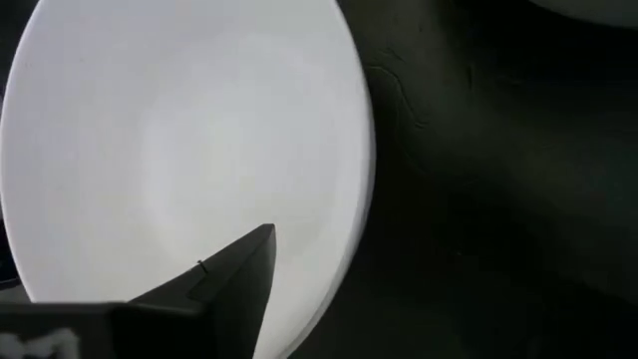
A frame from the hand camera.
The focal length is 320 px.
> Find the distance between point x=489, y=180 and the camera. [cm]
11.8
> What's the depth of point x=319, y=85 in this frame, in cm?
13.1
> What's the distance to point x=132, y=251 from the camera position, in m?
0.156
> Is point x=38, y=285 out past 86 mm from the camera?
Yep.
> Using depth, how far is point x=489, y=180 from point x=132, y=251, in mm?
163
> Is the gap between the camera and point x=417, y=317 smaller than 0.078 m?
Nope.
